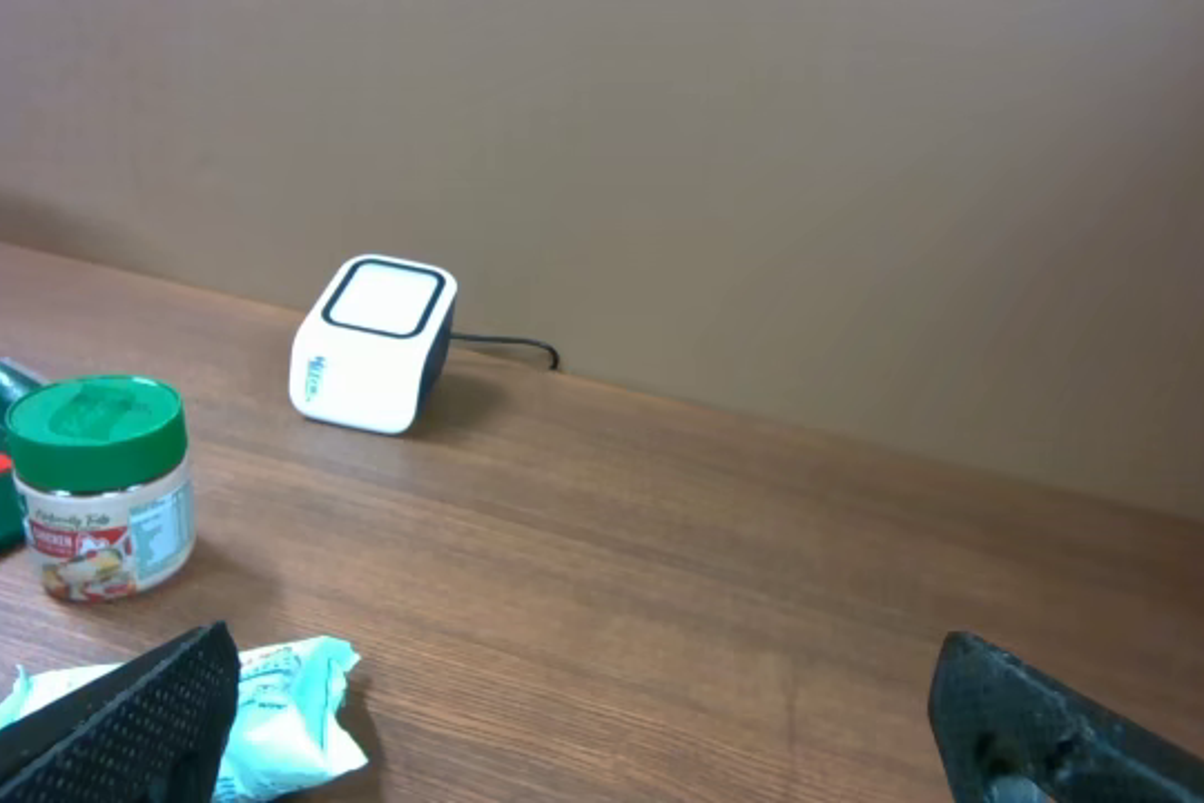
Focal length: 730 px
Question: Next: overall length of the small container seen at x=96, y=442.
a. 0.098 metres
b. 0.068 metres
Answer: a. 0.098 metres

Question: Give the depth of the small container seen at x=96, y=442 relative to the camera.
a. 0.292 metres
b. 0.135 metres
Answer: a. 0.292 metres

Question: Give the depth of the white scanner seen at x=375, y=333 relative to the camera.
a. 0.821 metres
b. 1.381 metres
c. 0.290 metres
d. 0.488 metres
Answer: d. 0.488 metres

